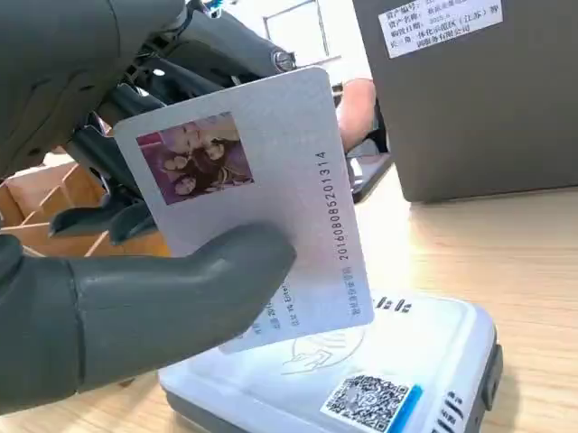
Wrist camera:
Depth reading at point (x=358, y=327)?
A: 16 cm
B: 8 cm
A
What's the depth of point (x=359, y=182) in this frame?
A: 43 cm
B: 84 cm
A
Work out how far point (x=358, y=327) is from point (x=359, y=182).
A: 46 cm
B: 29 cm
B
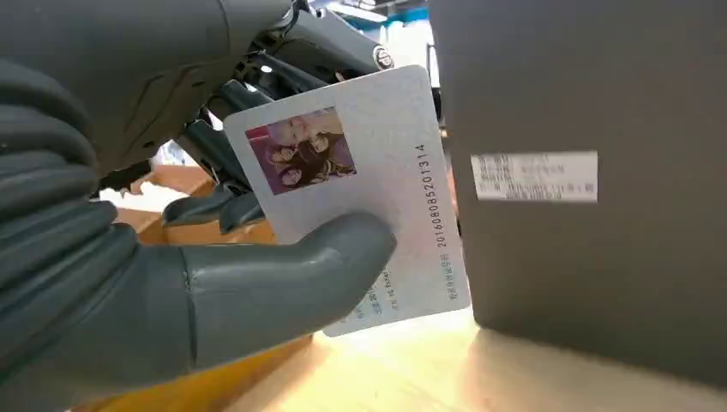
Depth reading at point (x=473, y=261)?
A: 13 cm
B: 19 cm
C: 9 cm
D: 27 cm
D
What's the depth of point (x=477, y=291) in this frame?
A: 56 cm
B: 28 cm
B
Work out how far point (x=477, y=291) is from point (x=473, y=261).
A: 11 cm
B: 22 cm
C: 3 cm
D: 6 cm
C
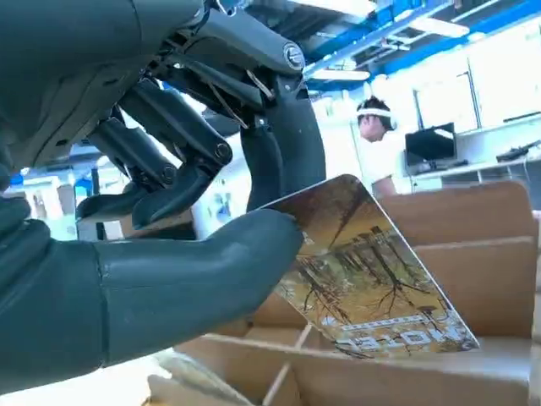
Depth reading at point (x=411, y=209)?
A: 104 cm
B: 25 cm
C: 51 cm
B
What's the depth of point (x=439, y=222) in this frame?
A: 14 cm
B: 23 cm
B
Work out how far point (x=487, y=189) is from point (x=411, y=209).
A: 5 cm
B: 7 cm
A
